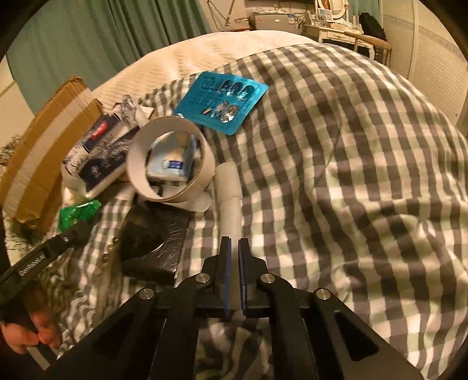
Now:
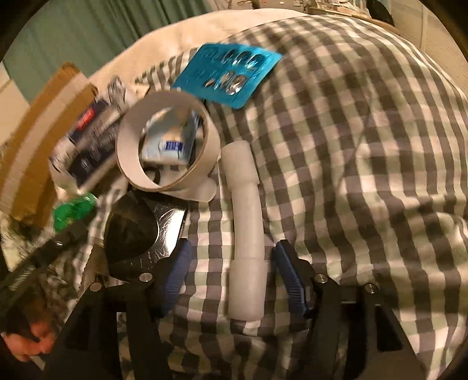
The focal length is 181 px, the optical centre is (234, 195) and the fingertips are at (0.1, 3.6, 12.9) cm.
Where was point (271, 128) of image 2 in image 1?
[258, 151]
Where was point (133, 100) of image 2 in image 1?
[143, 119]
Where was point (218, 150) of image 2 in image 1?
[213, 169]
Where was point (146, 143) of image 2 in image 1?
[151, 162]
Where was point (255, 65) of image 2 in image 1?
[245, 96]
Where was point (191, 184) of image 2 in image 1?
[189, 197]
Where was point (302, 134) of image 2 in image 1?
[284, 156]
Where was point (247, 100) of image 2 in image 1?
[238, 128]
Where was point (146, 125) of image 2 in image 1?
[152, 146]
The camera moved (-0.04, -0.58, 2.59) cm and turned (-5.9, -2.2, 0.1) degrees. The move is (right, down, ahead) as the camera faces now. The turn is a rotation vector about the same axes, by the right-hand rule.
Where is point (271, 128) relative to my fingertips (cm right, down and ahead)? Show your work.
In image 1: (258, 151)
Lens distortion: small
Without the rotation = (258, 151) rotated by (5.9, 2.2, -0.1) degrees = (266, 130)
Shift in x = 266 − 271 = -5 px, too small to triangulate
Depth by eye ≈ 11.7 cm
Right of the camera ≈ 2.6 cm
Down from the camera ≈ -4.6 cm
Offset = (right, down, depth) − fingertips = (2.6, -4.6, 11.7) − (0.1, 3.6, 12.9) = (2.5, -8.2, -1.2) cm
Between the fingers? no
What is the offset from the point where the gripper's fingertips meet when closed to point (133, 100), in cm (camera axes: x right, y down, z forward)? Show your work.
In image 1: (143, 119)
Lens distortion: too large to triangulate
Depth by eye ≈ 15.2 cm
Right of the camera ≈ -10.8 cm
Down from the camera ≈ -10.1 cm
Offset = (right, down, depth) − fingertips = (-10.8, -10.1, 15.2) − (0.1, 3.6, 12.9) = (-10.9, -13.7, 2.3) cm
Between the fingers? no
